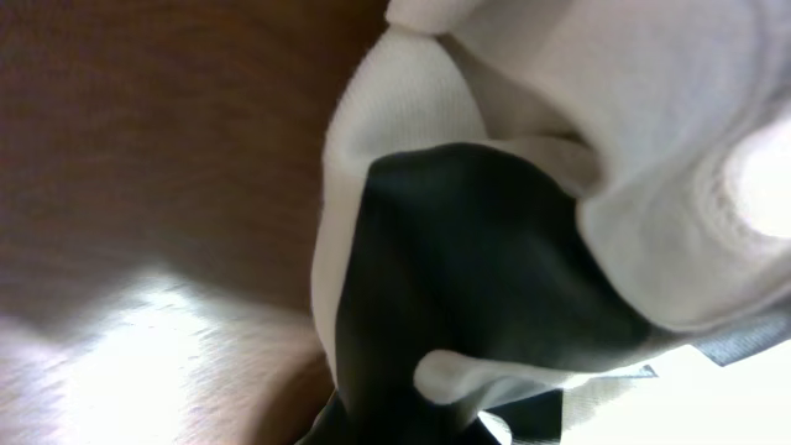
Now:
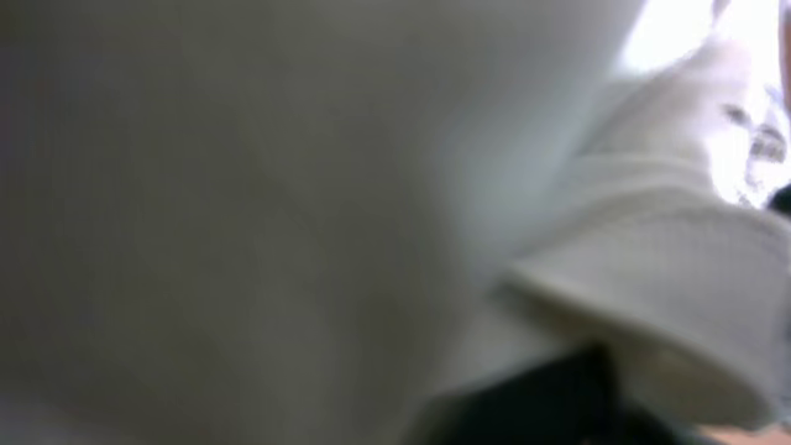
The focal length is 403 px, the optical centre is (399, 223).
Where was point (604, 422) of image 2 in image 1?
on the gripper
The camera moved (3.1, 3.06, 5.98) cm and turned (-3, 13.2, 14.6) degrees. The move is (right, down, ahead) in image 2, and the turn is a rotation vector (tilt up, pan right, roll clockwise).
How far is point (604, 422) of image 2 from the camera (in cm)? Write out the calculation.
Same point in image 1: it moves with the camera, so can't triangulate
Depth by eye: about 6.1 cm
